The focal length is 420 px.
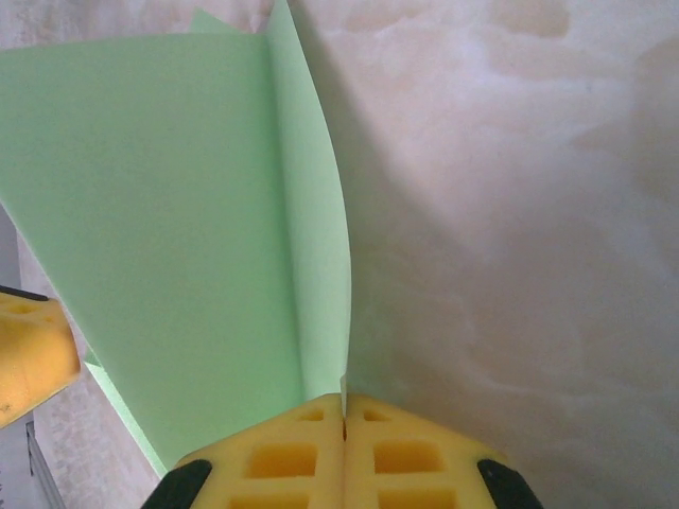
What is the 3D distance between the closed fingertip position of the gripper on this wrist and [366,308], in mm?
26

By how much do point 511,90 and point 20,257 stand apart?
0.56 metres

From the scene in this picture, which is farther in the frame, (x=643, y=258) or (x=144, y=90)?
(x=144, y=90)

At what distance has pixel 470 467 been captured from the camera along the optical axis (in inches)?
2.43

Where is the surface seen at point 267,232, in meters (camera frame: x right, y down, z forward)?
(-0.020, -0.007, 0.118)

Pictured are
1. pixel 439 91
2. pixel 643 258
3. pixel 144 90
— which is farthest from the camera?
pixel 144 90

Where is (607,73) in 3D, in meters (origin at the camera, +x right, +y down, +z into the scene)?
(0.040, -0.028, 0.062)

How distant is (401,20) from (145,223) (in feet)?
0.25

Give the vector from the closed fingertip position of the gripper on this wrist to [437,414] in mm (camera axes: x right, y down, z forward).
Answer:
(21, -2, -3)

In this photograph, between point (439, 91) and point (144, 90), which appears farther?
point (144, 90)

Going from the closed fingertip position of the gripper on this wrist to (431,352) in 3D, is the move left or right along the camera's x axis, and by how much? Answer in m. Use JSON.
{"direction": "right", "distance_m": 0.019}

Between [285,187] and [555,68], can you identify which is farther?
[285,187]

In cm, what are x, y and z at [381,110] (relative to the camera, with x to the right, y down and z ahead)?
(0.9, -3.3, 9.2)

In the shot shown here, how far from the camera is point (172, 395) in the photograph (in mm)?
113

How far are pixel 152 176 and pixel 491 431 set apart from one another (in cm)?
9.7

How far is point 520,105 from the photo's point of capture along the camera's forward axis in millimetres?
71

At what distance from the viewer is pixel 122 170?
3.99 inches

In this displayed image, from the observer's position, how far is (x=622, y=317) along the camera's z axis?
0.210 feet

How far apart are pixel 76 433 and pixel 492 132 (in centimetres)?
41.3

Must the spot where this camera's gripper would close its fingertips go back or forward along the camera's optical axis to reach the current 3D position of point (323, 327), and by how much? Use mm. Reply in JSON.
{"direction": "forward", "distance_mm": 21}

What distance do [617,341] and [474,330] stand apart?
0.02 m

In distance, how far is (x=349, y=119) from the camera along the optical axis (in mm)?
99

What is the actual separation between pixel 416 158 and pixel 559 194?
0.03 metres

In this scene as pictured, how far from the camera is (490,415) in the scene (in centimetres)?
8.1

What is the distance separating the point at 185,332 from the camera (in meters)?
0.11

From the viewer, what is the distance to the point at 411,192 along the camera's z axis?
89 mm

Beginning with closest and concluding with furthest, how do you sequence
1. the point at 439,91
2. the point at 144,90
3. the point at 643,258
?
the point at 643,258 < the point at 439,91 < the point at 144,90
